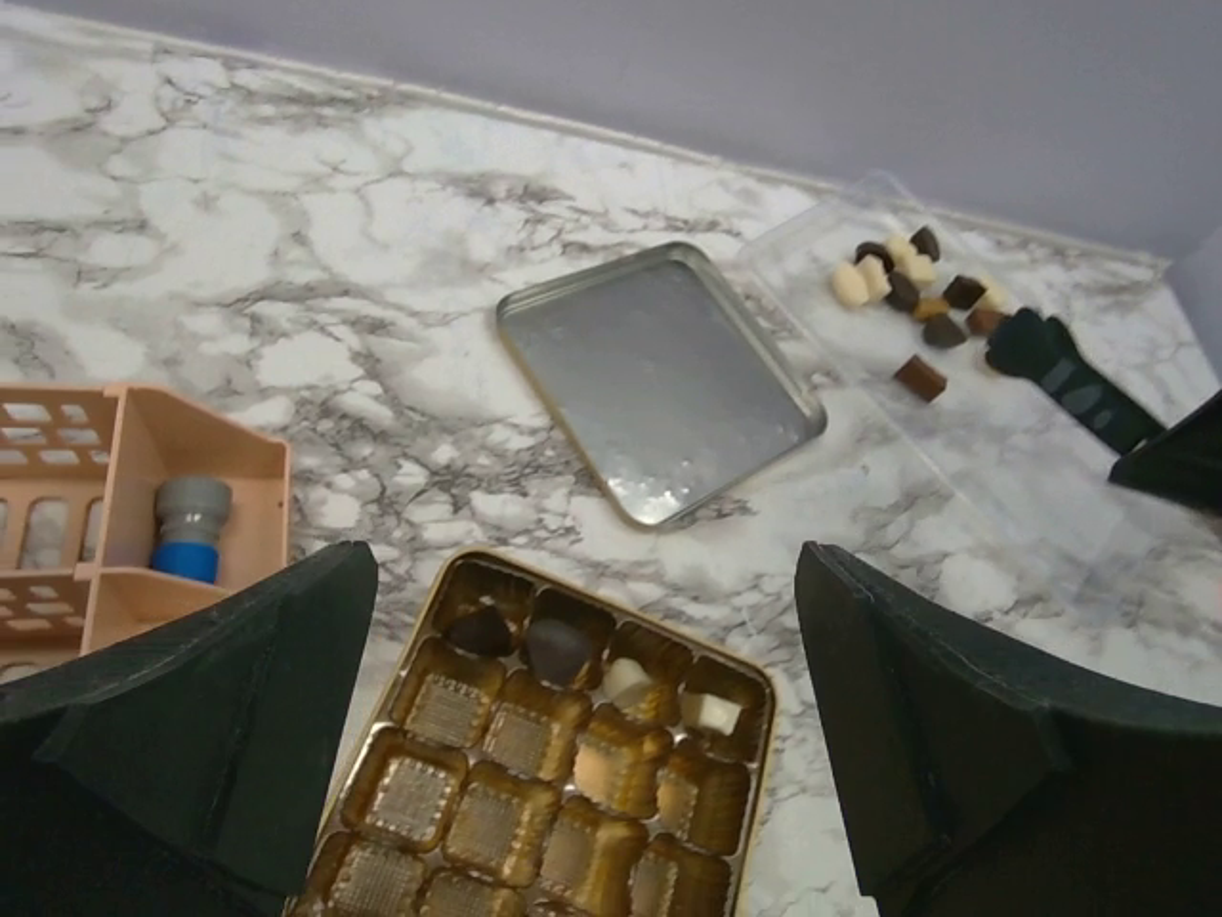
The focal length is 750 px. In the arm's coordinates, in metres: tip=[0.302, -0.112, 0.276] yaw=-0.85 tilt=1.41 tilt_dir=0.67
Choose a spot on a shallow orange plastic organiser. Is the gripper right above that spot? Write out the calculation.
Shallow orange plastic organiser: pixel (86, 453)
Going straight down, the gripper lands at: (450, 749)
Offset right in the picture ≈ -0.184 m
Offset up in the picture ≈ 0.123 m
Picture right, in the arm's axes = (cos(yaw), sin(yaw)) = (cos(-0.85), sin(-0.85)) = (0.660, -0.751)
Picture up, in the arm's axes = (-sin(yaw), cos(yaw)) = (0.751, 0.660)
Move = offset right · picture right + offset up · picture up = -0.184 · (0.660, -0.751) + 0.123 · (0.751, 0.660) = (-0.029, 0.219) m
New position = tip + move = (0.302, -0.112) + (-0.029, 0.219) = (0.273, 0.107) m
Distance to move = √((-0.029)² + 0.219²) = 0.221 m
Lined up (within 0.02 m)? 0.221 ≥ 0.02, so no
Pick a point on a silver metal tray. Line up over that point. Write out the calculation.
Silver metal tray: pixel (642, 352)
Going straight down, the gripper lands at: (450, 749)
Offset right in the picture ≈ 0.106 m
Offset up in the picture ≈ 0.275 m
Picture right, in the arm's axes = (cos(yaw), sin(yaw)) = (cos(-0.85), sin(-0.85)) = (0.660, -0.751)
Picture up, in the arm's axes = (-sin(yaw), cos(yaw)) = (0.751, 0.660)
Move = offset right · picture right + offset up · picture up = 0.106 · (0.660, -0.751) + 0.275 · (0.751, 0.660) = (0.276, 0.102) m
New position = tip + move = (0.302, -0.112) + (0.276, 0.102) = (0.578, -0.010) m
Distance to move = √(0.276² + 0.102²) = 0.294 m
Lined up already (within 0.02 m)? 0.294 ≥ 0.02, so no
